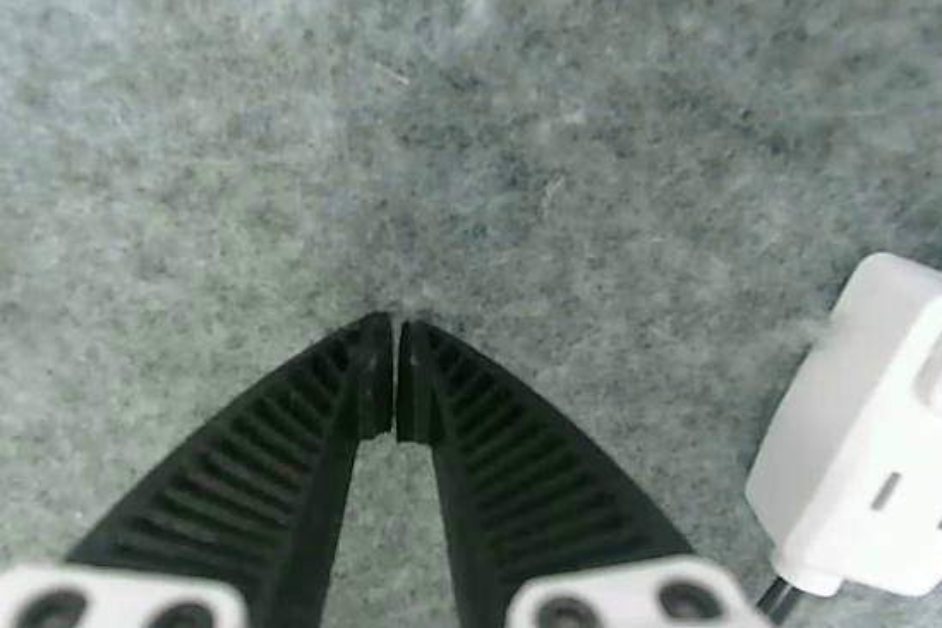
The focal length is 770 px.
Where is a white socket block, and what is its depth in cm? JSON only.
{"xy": [886, 448], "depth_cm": 11.5}
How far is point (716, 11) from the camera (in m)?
0.114
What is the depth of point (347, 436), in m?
0.105
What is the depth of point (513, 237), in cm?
12.3
